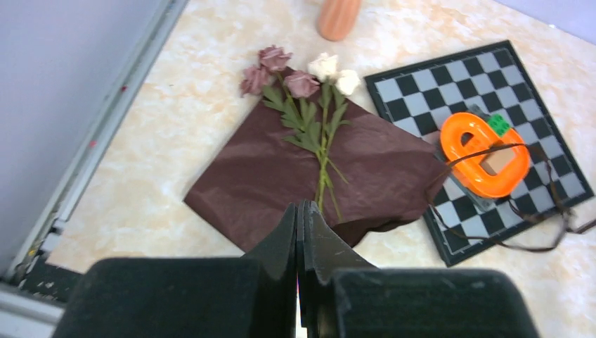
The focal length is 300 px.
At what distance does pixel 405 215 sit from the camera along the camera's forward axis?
441 mm

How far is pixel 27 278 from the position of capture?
370mm

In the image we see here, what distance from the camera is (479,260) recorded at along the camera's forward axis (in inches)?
18.40

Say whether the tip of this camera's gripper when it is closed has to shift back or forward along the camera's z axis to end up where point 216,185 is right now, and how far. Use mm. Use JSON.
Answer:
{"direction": "forward", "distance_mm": 258}

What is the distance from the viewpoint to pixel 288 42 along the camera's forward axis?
50.1 centimetres

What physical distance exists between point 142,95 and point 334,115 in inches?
11.08

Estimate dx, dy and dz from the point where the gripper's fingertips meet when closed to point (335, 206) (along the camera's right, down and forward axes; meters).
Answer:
(0.047, 0.035, 0.290)

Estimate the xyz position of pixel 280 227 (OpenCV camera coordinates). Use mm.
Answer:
(-8, 21, 110)

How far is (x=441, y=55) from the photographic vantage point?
0.552 metres

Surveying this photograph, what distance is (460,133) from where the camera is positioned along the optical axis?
1.506 feet

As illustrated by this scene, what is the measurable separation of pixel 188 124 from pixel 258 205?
0.514 feet

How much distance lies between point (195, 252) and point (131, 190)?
0.389ft

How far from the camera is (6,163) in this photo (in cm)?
33.3

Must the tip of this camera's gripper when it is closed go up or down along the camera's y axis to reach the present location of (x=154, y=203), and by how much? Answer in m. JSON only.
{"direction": "down", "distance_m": 0.027}

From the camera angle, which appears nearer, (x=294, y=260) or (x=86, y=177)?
(x=294, y=260)

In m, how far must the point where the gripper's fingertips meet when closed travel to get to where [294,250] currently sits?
0.060

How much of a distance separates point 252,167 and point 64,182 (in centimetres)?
24.9

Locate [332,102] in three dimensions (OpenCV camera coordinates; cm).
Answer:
(4.5, -10.4, 47.6)

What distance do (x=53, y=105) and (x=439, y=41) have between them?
0.613m

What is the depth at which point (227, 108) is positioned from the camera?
1.489 feet

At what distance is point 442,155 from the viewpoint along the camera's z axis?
462 millimetres

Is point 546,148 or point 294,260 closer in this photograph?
point 294,260

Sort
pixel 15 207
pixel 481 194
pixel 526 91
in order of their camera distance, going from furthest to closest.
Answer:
pixel 526 91, pixel 481 194, pixel 15 207

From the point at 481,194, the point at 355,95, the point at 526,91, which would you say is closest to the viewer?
the point at 481,194

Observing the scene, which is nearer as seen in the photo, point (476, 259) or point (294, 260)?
point (294, 260)

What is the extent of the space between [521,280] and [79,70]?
0.707 meters

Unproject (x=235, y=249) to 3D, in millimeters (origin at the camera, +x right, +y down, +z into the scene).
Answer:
(-90, 108, 408)
